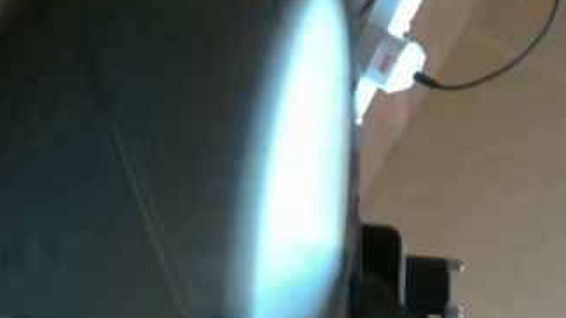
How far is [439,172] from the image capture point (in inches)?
37.14

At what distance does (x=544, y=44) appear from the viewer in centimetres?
89.9

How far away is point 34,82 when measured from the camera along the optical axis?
0.231 meters

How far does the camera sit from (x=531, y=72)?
0.903 meters

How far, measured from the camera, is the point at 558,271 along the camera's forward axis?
2.884 feet

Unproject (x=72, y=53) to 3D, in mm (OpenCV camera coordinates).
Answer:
(-88, -45, 239)

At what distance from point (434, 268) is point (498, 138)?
753 millimetres

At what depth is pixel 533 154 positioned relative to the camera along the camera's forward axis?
89.7cm

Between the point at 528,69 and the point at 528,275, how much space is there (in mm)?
328

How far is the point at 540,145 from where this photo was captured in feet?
2.931

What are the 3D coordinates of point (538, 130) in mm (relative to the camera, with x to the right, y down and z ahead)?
(412, -46, 895)

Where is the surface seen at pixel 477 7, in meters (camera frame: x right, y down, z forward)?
(0.329, -0.255, 0.926)

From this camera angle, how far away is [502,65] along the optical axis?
918mm

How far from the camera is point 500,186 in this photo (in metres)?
0.911
